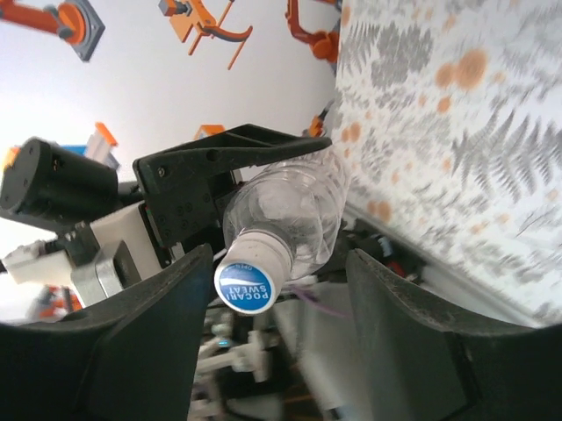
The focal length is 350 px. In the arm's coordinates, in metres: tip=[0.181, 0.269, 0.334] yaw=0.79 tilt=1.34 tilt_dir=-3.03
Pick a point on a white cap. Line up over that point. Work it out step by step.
White cap: pixel (247, 282)
Going straight down, the gripper lands at: (278, 253)
Gap right in the image: about 0.001 m
Gap up in the image: about -0.012 m
Image right, in the arm's axes = (cos(yaw), sin(yaw)) = (cos(0.79), sin(0.79)) = (0.704, 0.710)
Image up, in the arm's axes = (-sin(yaw), cos(yaw)) = (-0.710, 0.704)
Move = gap right * image right + gap up * image up = 0.001 * (0.704, 0.710) + (-0.012) * (-0.710, 0.704) = (0.009, -0.008) m
Goal = tip + move = (0.181, 0.269) + (0.009, -0.008) = (0.190, 0.261) m
Distance to move = sqrt(0.009^2 + (-0.008)^2) = 0.012 m
Already lined up (within 0.02 m)? 0.012 < 0.02, so yes
